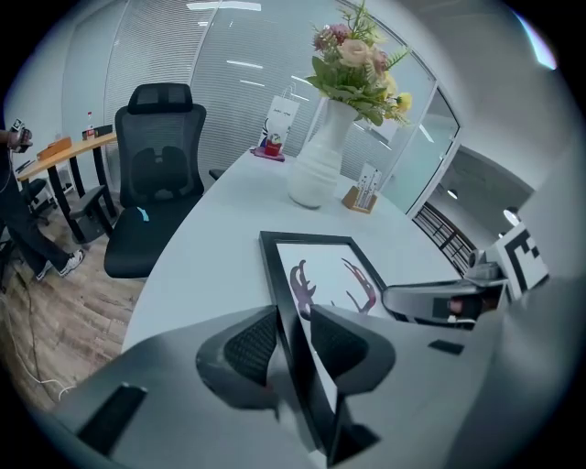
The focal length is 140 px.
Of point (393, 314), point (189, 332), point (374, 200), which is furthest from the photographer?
point (374, 200)

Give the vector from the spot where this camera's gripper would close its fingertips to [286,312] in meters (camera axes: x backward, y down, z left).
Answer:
(-0.003, 0.015, 0.014)

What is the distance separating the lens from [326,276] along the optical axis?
0.144m

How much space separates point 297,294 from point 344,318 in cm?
5.5

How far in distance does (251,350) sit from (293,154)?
1.415 metres

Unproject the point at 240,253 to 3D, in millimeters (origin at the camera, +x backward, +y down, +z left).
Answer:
(-146, 19, 57)

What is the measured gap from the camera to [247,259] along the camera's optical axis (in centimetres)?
14.3

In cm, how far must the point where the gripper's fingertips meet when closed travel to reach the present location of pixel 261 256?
6.8

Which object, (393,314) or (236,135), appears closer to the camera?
(393,314)

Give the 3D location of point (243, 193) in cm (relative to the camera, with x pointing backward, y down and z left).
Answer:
(-24.3, -7.9, 9.2)

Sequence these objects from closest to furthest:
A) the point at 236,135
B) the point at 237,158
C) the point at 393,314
1. the point at 393,314
2. the point at 236,135
3. the point at 237,158

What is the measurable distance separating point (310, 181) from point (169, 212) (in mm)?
738

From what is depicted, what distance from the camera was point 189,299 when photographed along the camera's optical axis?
9.2 centimetres

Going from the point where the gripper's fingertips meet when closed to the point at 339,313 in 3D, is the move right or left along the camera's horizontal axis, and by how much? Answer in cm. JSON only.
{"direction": "right", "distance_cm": 2.5}

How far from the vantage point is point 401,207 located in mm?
1858

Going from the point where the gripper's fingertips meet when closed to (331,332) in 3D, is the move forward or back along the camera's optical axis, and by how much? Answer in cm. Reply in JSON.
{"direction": "back", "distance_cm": 3.2}

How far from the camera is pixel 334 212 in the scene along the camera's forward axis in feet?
1.045

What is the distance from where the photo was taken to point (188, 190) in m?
0.694

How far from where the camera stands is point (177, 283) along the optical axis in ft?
0.316

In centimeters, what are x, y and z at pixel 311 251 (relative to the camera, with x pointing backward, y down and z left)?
(-15.9, 1.8, -2.3)

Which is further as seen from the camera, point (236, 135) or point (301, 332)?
point (236, 135)

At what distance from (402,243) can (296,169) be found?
1.189ft

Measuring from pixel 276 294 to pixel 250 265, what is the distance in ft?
0.137

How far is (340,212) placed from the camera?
328mm

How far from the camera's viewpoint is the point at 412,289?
4.36 inches

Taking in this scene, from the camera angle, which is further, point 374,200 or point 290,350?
point 374,200

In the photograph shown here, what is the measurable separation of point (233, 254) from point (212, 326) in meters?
0.085
